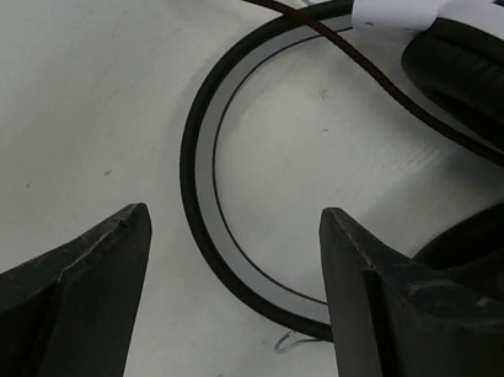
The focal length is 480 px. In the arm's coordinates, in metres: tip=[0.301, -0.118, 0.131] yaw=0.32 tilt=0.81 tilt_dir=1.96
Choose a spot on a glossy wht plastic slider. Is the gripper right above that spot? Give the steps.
Glossy wht plastic slider: pixel (389, 15)
Going straight down, the gripper lands at: (256, 178)
Offset right in the image ≈ 0.057 m
Offset up in the image ≈ 0.075 m
Image right, in the arm's axes = (cos(yaw), sin(yaw)) = (cos(0.32), sin(0.32)) = (0.949, 0.315)
Image up, in the arm's axes = (-sin(yaw), cos(yaw)) = (-0.315, 0.949)
Move = offset right × image right + offset up × image up = 0.057 × (0.949, 0.315) + 0.075 × (-0.315, 0.949) = (0.030, 0.089) m
Goal = tip + move = (0.301, -0.118) + (0.030, 0.089) = (0.331, -0.029) m
Length of the move = √(0.030² + 0.089²) = 0.094 m
Lined up (within 0.02 m)? 0.094 ≥ 0.02, so no
